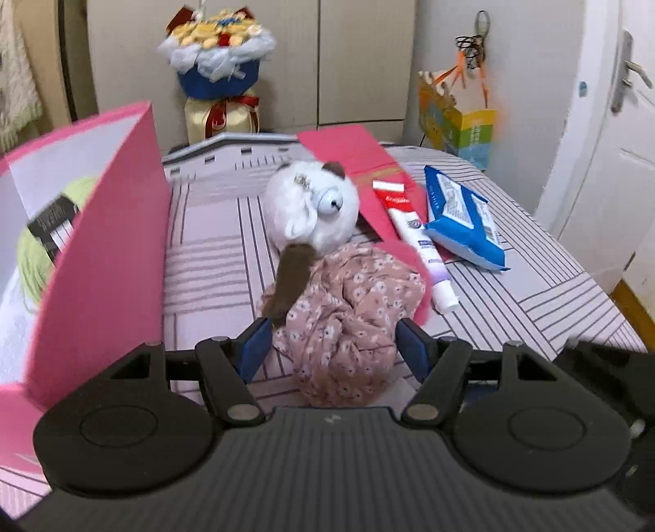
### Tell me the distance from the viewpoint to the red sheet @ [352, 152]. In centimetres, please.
The red sheet @ [352, 152] lies at roughly 29.2 centimetres from the camera.

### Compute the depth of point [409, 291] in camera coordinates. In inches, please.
The distance between the lens and point [409, 291] is 5.9 inches.

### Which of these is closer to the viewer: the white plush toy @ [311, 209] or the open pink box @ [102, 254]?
In this photo, of the white plush toy @ [311, 209] and the open pink box @ [102, 254], the one closer to the camera is the open pink box.

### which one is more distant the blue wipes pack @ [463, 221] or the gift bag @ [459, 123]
In this photo, of the blue wipes pack @ [463, 221] and the gift bag @ [459, 123], the more distant one is the gift bag.

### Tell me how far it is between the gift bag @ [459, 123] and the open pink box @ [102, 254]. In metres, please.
The gift bag @ [459, 123] and the open pink box @ [102, 254] sit about 0.712 metres from each other.

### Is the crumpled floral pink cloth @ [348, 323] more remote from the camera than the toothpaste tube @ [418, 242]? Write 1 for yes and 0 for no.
0

